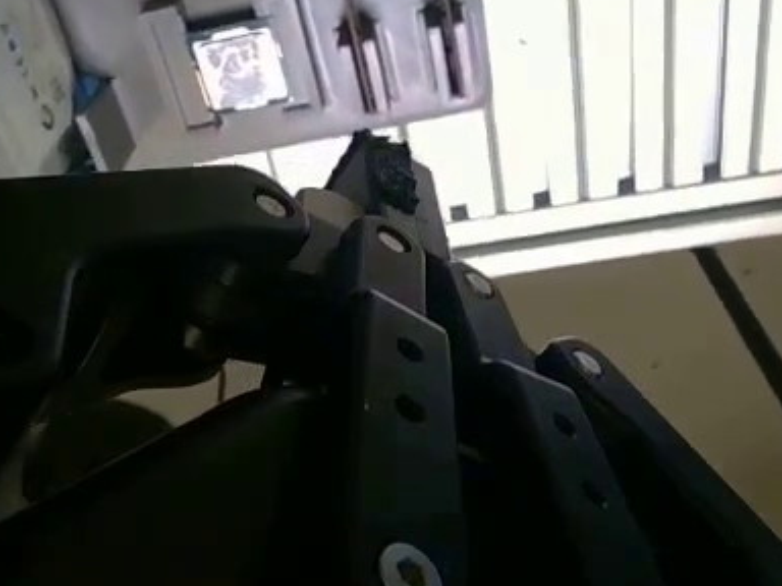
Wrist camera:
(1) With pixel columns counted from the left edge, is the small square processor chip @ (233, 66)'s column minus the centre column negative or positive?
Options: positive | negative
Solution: negative
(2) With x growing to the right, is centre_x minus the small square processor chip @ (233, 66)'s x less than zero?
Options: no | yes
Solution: no
